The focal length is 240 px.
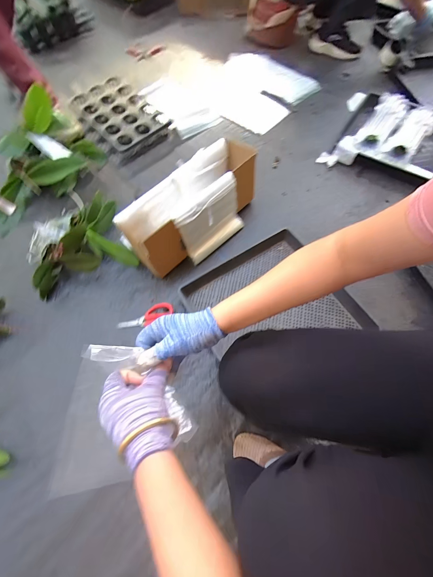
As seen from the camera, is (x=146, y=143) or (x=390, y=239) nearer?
(x=390, y=239)

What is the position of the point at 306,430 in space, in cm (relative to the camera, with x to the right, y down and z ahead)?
(13.2, 21.0, 35.8)

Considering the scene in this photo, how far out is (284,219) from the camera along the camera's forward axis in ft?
2.87

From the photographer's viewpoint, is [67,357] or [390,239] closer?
[390,239]

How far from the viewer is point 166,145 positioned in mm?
1035

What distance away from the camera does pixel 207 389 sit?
65.1 centimetres

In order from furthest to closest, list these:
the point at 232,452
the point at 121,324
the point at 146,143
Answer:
the point at 146,143
the point at 121,324
the point at 232,452

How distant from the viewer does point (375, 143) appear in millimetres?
900

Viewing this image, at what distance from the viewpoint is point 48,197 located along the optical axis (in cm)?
95.2

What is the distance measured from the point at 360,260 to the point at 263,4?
1.63 metres

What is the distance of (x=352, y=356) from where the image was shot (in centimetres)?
36.6

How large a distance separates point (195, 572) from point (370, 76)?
1692mm

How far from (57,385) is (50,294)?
10.93 inches

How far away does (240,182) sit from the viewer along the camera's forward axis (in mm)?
740

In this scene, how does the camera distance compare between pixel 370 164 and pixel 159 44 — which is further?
pixel 159 44

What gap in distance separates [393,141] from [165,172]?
0.87 m

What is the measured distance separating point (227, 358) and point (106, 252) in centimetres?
57.6

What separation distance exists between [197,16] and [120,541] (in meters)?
2.58

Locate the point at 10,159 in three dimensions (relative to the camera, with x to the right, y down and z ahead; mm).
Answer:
(-733, -458, 871)

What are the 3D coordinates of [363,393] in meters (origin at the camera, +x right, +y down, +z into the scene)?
(0.207, 0.150, 0.345)

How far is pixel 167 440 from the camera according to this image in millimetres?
267

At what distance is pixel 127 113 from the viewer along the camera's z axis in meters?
1.06

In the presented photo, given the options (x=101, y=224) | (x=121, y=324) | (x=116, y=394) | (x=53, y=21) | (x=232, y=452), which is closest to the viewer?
(x=116, y=394)
